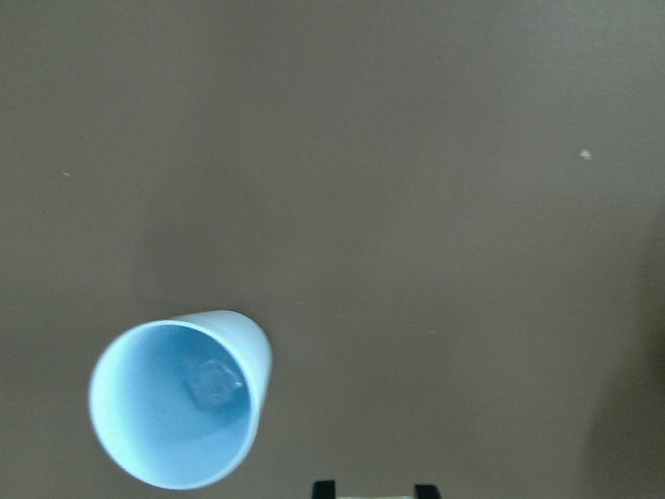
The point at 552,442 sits 0.26 meters from the camera.
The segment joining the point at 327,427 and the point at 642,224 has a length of 0.21 meters.
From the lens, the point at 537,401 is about 0.26 meters away.
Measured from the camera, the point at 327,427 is 0.28 meters away.
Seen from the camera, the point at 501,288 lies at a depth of 0.26 meters.
